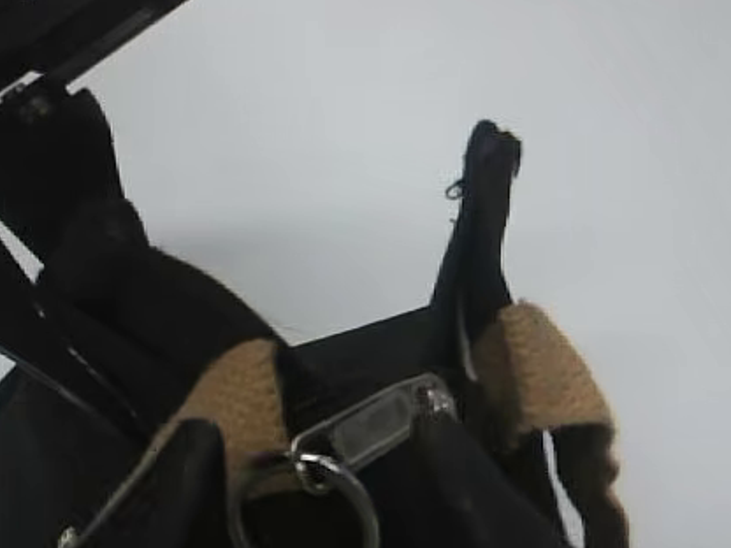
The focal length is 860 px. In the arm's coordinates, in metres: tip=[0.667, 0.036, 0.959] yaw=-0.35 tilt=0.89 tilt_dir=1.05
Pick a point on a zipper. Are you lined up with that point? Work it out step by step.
Zipper: pixel (369, 427)
Where the gripper would land if lowered vertically: (293, 518)
Gap right in the image ≈ 0.012 m
Gap up in the image ≈ 0.014 m
Image right, in the arm's axes = (cos(yaw), sin(yaw)) = (cos(-0.35), sin(-0.35)) = (0.939, -0.343)
Image up, in the arm's axes = (-sin(yaw), cos(yaw)) = (0.343, 0.939)
Move = gap right * image right + gap up * image up = 0.012 * (0.939, -0.343) + 0.014 * (0.343, 0.939) = (0.016, 0.009) m
Goal = tip + move = (0.667, 0.036) + (0.016, 0.009) = (0.683, 0.045) m
Length of the move = sqrt(0.016^2 + 0.009^2) = 0.018 m
Lined up (within 0.02 m)? 0.018 < 0.02, so yes
